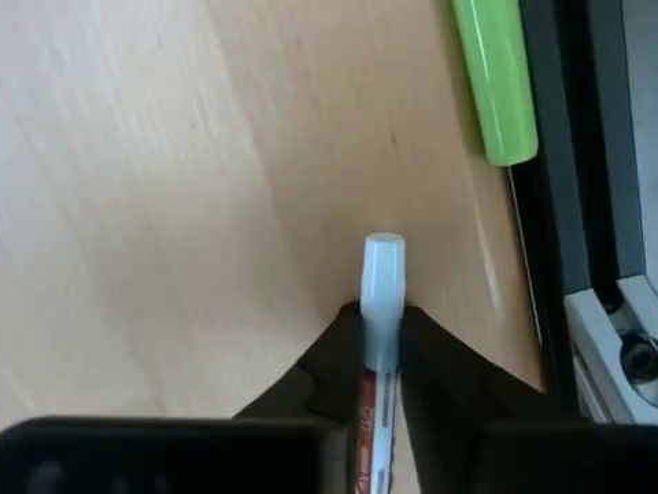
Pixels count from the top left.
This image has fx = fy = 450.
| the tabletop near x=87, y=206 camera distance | 8.5 cm |
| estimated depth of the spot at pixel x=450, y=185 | 8.1 cm |
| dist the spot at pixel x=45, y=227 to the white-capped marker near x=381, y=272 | 6.7 cm |
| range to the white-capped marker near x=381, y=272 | 8.6 cm |
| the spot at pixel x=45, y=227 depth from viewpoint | 8.7 cm |
